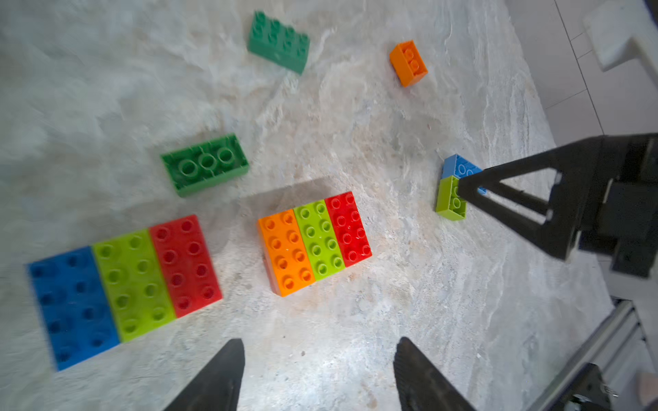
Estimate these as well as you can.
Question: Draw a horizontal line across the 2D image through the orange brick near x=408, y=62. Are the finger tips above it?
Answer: No.

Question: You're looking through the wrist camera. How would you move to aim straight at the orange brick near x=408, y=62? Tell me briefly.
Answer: 12.1 centimeters to the right and 12.0 centimeters up, roughly.

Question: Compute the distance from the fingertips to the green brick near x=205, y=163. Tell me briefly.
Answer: About 17.3 centimeters straight-line.

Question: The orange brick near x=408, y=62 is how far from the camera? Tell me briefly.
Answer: Somewhere near 31.5 centimeters.

